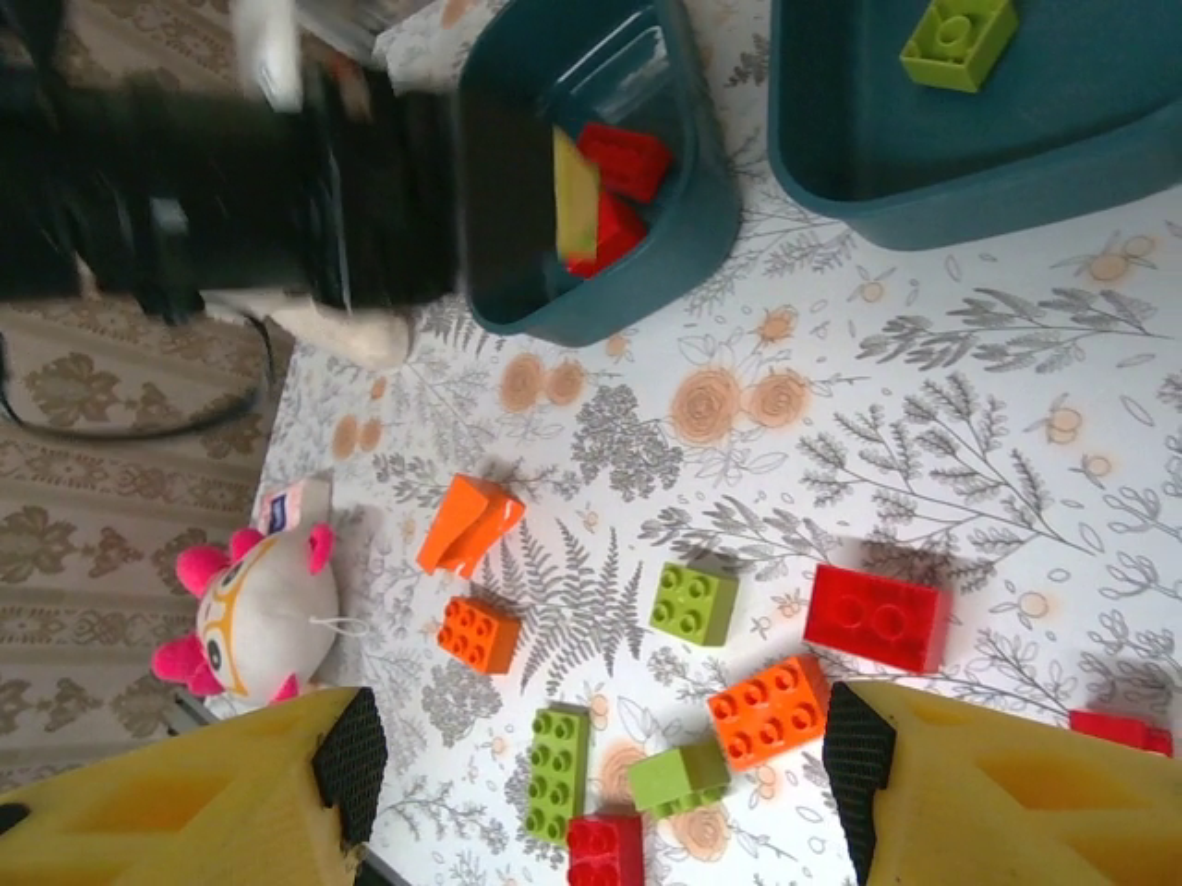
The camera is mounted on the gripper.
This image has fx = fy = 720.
Keeping the smooth curved orange lego at (x=477, y=512) where it is, which way must the green brick at (x=695, y=600) be moved to reach it, right or left? left
From where the camera sits, is the bumpy orange lego at (x=772, y=711) farther or closer than the smooth curved orange lego at (x=477, y=512)? closer
Where is the smooth curved orange lego at (x=477, y=512) relative to the bumpy orange lego at (x=772, y=711) in the image, left or right? left
Is the green brick at (x=695, y=600) under 0.015 metres across? Yes or no? no
Is the smooth curved orange lego at (x=477, y=512) wider than 0.09 metres in width? Yes or no? no
Compared to the bumpy orange lego at (x=772, y=711), is the smooth curved orange lego at (x=477, y=512) down or up on screen? up
